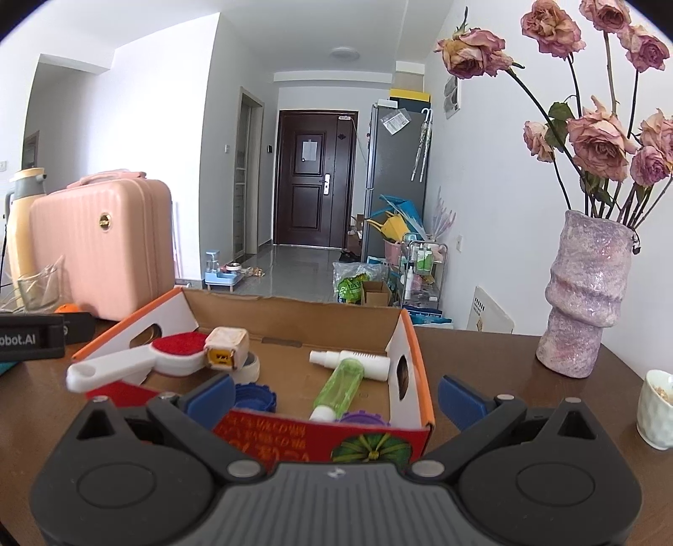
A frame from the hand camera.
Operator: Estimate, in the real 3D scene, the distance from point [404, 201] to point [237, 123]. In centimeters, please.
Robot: approx 203.2 cm
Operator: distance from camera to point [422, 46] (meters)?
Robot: Maybe 2.266 m.
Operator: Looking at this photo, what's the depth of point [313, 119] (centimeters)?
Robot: 398.2 cm from the camera.
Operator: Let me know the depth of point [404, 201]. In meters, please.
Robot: Maybe 2.405 m.
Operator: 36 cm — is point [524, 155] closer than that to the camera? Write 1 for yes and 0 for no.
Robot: 0
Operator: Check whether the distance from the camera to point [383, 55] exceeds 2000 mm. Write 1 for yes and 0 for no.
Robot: 1
